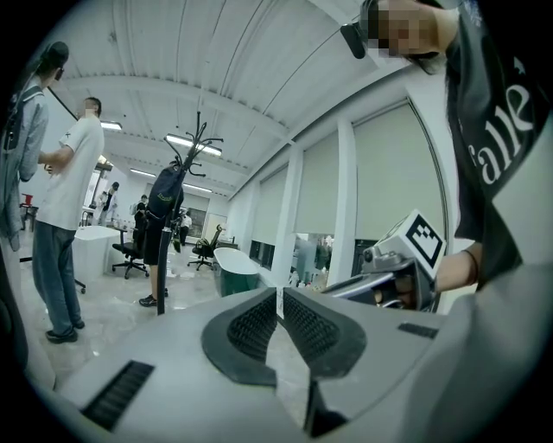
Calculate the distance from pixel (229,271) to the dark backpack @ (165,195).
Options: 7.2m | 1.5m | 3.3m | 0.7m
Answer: 1.5m
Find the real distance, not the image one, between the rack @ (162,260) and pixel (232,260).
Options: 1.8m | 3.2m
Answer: 1.8m
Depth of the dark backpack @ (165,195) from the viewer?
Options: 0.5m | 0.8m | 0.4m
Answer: 0.5m
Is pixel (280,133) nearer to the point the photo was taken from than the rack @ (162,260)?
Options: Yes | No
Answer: No
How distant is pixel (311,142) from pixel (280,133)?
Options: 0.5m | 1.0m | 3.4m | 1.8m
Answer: 0.5m
